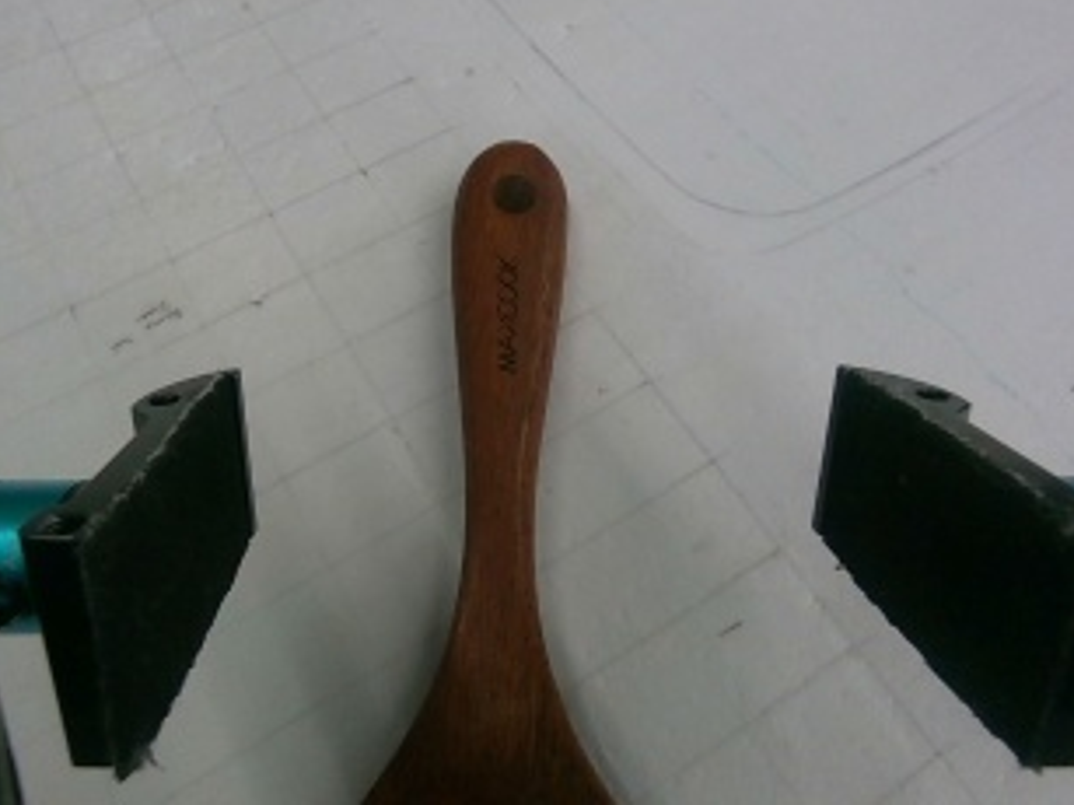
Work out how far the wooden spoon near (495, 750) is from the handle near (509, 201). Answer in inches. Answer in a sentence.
distance from the wooden spoon near (495, 750) to the handle near (509, 201) is roughly 4 in
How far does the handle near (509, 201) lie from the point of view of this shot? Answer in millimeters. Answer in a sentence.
Along the camera's viewing axis, the handle near (509, 201) is 157 mm out.
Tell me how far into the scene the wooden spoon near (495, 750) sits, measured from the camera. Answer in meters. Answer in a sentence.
The wooden spoon near (495, 750) sits 0.12 m from the camera.
